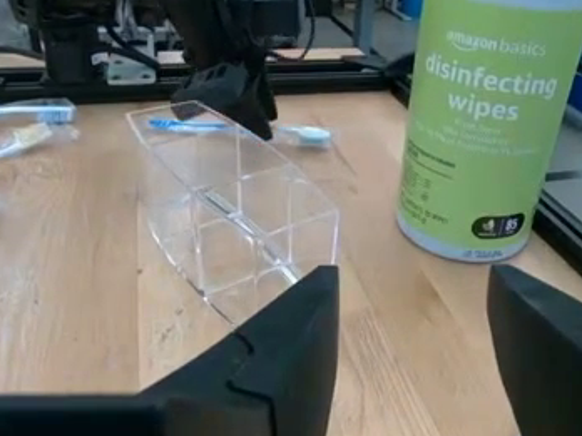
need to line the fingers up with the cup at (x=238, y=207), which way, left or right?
Left
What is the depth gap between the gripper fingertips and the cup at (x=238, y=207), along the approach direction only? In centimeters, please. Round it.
30 centimeters
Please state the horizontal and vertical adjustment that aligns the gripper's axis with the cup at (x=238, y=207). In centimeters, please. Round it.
11 centimeters to the left; 11 centimeters down
